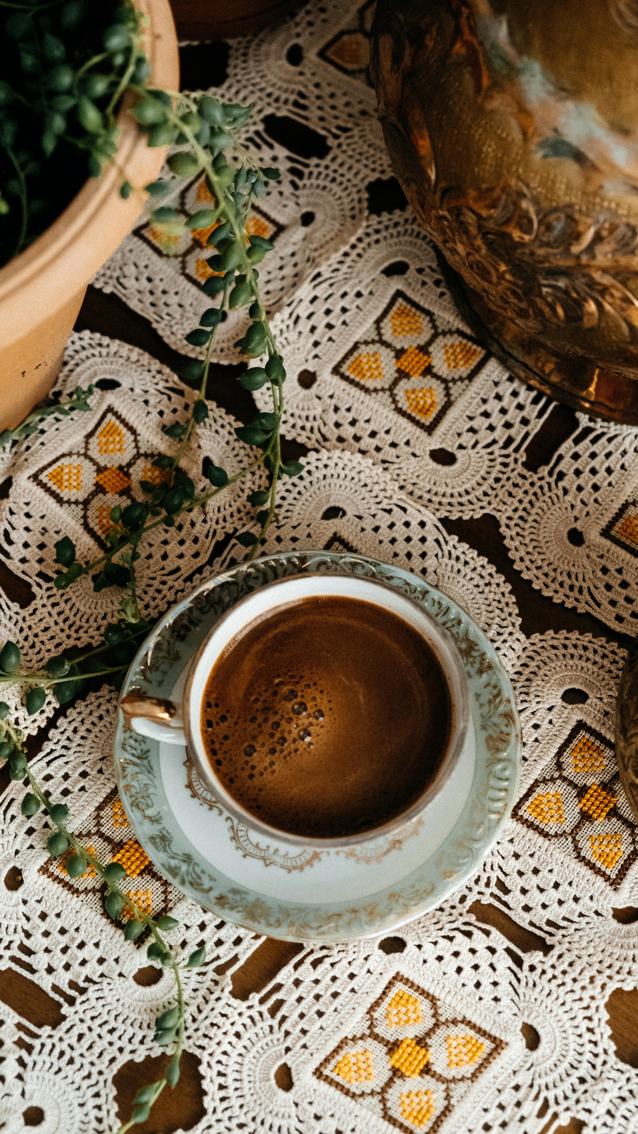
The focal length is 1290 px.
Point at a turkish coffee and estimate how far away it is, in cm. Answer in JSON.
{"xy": [325, 717], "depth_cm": 38.1}
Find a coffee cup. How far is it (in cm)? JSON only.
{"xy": [260, 621], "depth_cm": 38.5}
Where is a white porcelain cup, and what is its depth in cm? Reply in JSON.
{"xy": [236, 625], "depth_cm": 37.8}
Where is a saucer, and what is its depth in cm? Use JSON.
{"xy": [296, 871], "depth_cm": 38.3}
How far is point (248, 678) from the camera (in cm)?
38.4
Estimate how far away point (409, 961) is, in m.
0.398
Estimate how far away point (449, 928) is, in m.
0.399
